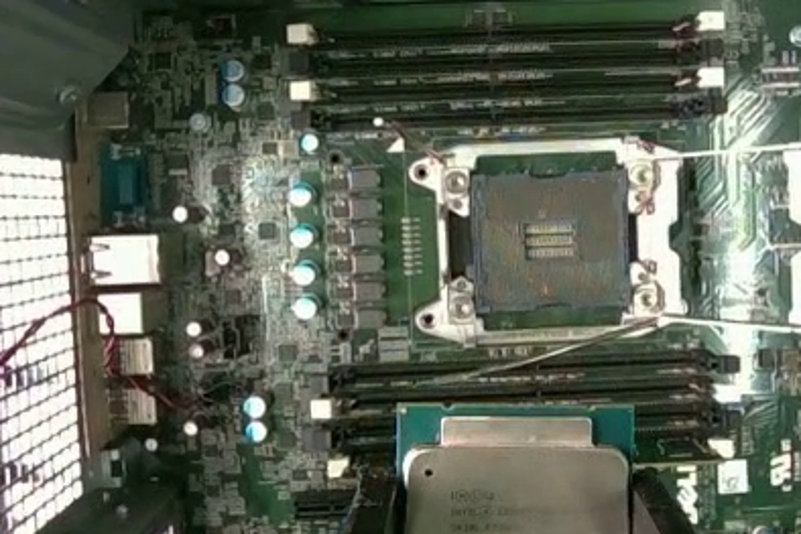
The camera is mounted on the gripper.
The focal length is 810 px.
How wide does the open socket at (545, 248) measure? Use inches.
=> 3.4in
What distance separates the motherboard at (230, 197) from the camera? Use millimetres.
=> 303mm
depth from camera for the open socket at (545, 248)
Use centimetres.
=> 30.4cm
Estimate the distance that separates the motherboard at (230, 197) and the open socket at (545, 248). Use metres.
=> 0.120m
